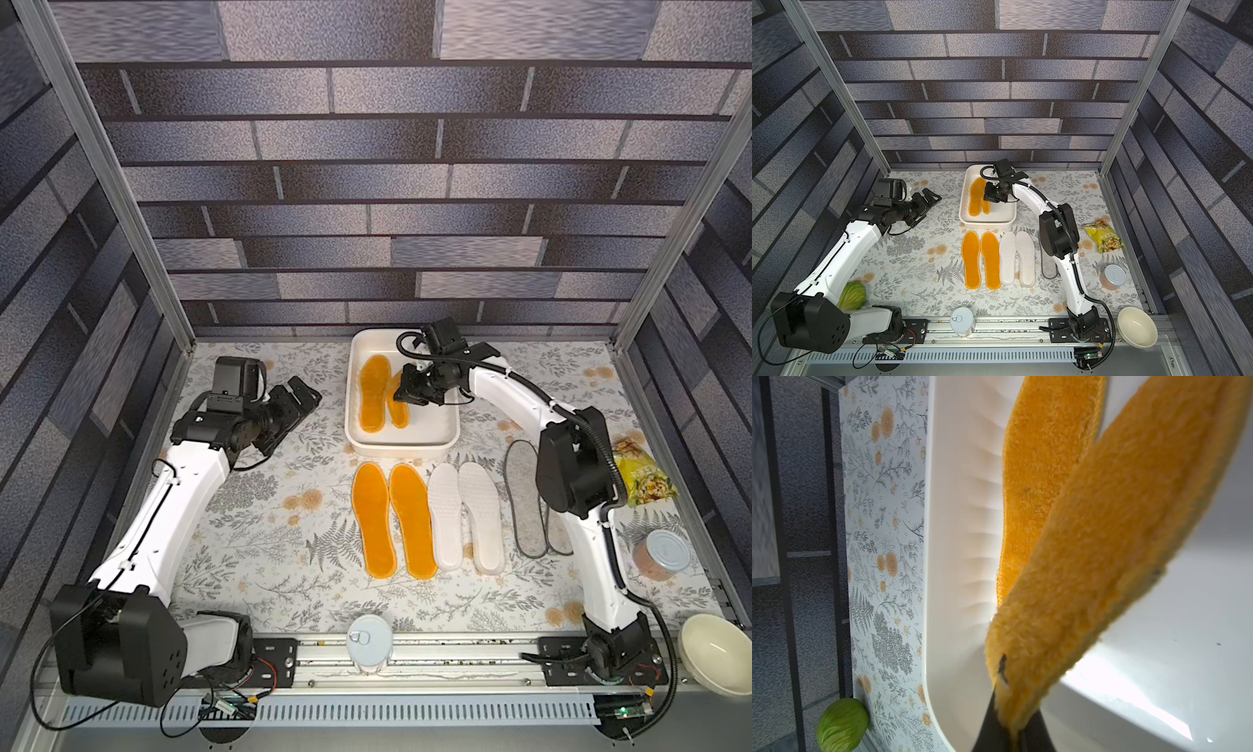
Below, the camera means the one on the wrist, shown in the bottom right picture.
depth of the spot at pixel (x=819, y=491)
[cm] 47.7 cm
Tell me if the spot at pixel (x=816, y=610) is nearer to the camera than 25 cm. no
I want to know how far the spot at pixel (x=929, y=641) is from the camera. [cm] 18.3 cm
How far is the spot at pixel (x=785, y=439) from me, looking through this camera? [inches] 16.8 in
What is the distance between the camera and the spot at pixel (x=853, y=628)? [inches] 19.6 in
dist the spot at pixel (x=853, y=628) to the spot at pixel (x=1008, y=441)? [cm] 52.6 cm
